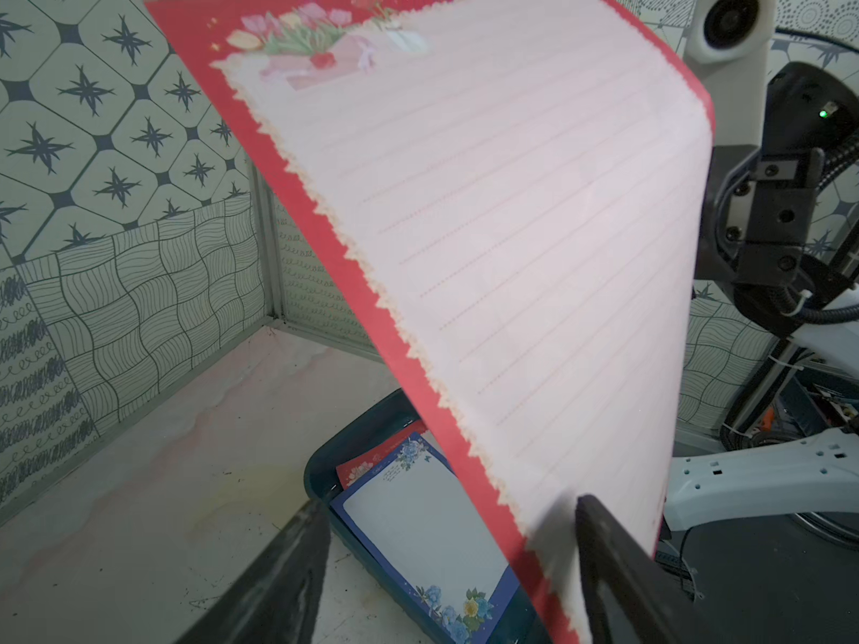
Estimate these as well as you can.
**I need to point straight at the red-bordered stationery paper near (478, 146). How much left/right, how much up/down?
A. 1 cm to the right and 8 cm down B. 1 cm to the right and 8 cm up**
B

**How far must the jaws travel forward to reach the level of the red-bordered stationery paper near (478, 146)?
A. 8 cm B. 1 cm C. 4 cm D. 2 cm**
C

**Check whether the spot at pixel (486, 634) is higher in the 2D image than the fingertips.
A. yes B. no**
B

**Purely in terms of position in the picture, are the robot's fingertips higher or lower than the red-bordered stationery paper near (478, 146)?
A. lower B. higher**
A

